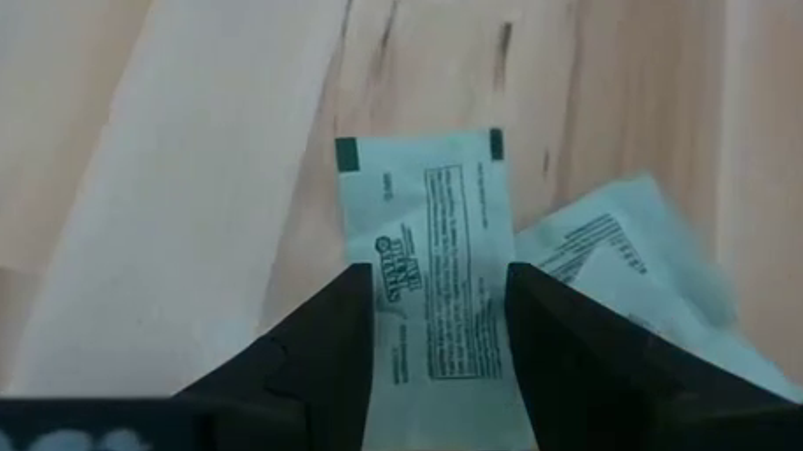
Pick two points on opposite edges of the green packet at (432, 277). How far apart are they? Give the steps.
True span ≈ 5.9 cm
Opposite edges: (419, 138), (449, 449)
Span in pixels = sqrt((449 - 419)^2 + (449 - 138)^2) = 312 px
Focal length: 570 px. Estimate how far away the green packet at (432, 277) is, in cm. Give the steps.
Depth = focal length * true span / span in pixels = 570 * 5.9 / 312 = 10.8 cm
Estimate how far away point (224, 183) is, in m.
0.115
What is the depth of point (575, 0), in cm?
13.0
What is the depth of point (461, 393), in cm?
10.3
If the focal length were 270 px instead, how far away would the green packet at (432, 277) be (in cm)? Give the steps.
Depth = focal length * true span / span in pixels = 270 * 5.9 / 312 = 5.1 cm
